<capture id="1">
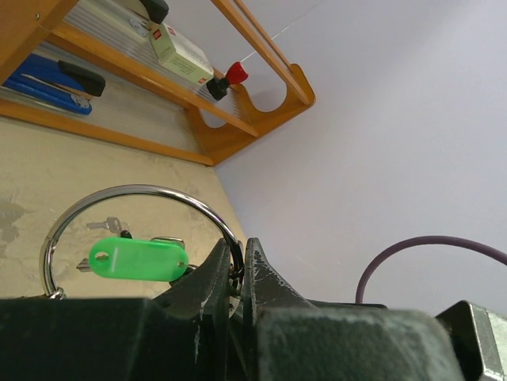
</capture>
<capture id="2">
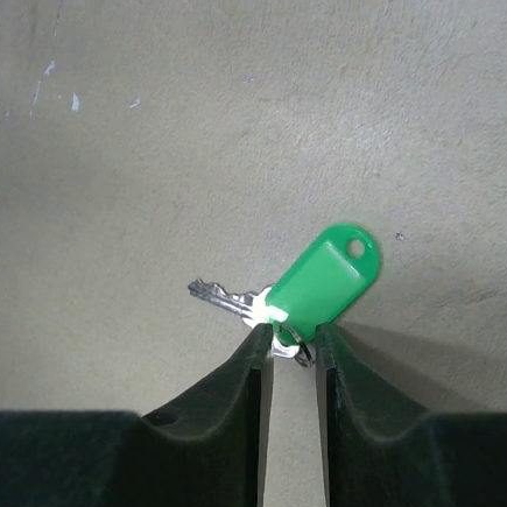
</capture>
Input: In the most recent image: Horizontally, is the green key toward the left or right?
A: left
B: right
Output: B
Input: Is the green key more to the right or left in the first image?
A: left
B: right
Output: A
